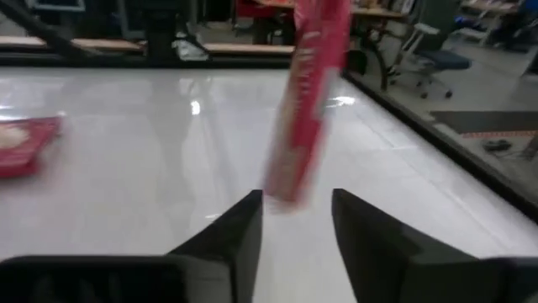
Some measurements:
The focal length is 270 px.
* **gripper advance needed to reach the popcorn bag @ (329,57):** 3.6 centimetres.
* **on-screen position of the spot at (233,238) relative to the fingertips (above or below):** Below.
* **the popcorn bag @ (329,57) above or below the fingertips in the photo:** Above.
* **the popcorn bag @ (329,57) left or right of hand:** Right.
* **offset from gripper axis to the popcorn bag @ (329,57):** 1.7 centimetres to the right, then 5.3 centimetres up.
